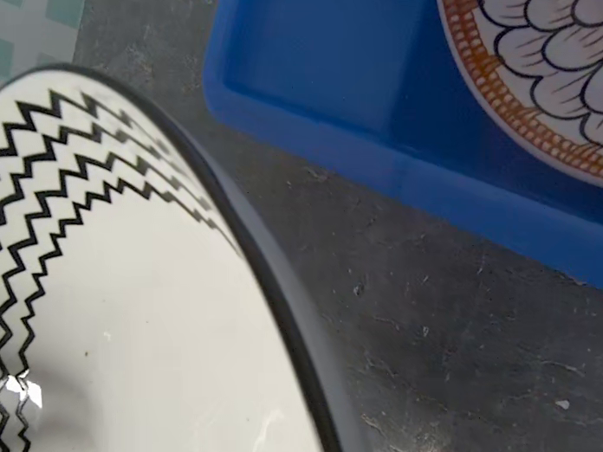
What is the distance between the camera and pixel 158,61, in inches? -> 18.1
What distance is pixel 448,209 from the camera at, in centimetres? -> 14.9
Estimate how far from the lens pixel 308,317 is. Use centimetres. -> 8.4
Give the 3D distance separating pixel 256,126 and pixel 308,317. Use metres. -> 0.136
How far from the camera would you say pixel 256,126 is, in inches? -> 8.3
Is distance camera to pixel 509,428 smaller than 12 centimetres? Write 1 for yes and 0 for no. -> 0
